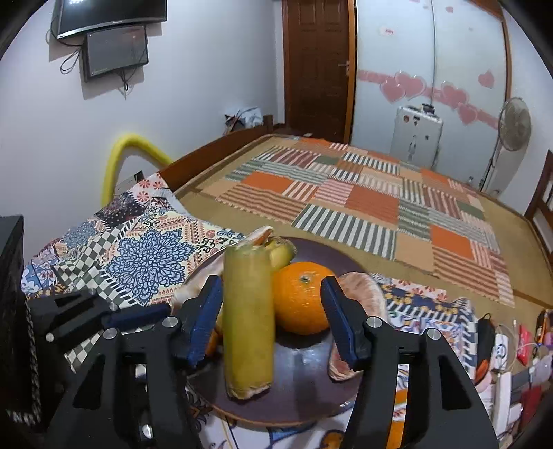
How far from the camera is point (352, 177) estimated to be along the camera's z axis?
2.622 ft

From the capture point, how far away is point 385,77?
4.159ft

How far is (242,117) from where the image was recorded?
1.640 metres

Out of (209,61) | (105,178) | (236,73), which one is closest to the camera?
(105,178)

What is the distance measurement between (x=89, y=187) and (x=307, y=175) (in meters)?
1.147

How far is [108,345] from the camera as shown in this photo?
55 mm

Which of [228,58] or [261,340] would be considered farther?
[228,58]

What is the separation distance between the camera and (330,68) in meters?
1.860

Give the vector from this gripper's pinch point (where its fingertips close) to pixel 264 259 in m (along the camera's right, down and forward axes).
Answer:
(-0.005, -0.015, 0.023)

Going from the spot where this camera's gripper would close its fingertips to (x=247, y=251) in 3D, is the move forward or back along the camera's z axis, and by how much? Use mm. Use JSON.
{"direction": "forward", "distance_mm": 20}

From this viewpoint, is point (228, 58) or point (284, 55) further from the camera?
point (284, 55)

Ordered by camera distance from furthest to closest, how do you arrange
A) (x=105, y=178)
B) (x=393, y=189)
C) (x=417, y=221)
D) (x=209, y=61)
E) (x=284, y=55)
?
(x=284, y=55)
(x=209, y=61)
(x=105, y=178)
(x=393, y=189)
(x=417, y=221)

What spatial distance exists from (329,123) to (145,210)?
94.90 inches

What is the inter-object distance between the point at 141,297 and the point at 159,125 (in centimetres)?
135.4

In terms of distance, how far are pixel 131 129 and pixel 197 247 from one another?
1.195 metres

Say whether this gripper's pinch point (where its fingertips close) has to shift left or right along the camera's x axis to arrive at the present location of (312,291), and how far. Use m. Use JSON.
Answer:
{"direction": "right", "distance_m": 0.030}

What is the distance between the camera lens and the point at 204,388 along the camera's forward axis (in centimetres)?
12.2

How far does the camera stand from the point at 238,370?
114 mm

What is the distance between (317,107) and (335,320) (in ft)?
8.865

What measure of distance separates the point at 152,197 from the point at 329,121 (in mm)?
2364

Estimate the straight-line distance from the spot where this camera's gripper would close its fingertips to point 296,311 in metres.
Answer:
0.036

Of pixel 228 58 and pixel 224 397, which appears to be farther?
pixel 228 58

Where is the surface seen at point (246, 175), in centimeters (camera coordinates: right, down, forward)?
(-9.2, -21.3, 82.7)

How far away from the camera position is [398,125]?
1.210 m

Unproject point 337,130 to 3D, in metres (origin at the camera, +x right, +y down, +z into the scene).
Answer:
(0.811, -1.201, 2.301)

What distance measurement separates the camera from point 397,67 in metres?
1.152

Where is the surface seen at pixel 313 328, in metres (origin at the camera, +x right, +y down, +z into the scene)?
(0.034, 0.077, 0.151)
